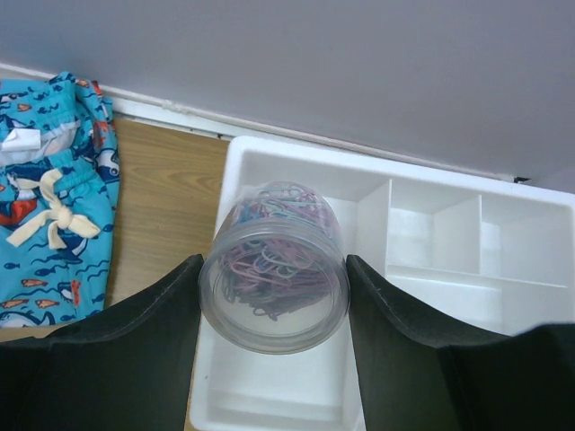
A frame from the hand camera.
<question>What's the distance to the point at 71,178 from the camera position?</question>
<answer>39.3 cm</answer>
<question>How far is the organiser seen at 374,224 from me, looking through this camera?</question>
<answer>23.1 cm</answer>
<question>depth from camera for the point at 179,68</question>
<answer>40.9 cm</answer>
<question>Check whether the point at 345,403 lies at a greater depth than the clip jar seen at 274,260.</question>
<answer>Yes</answer>
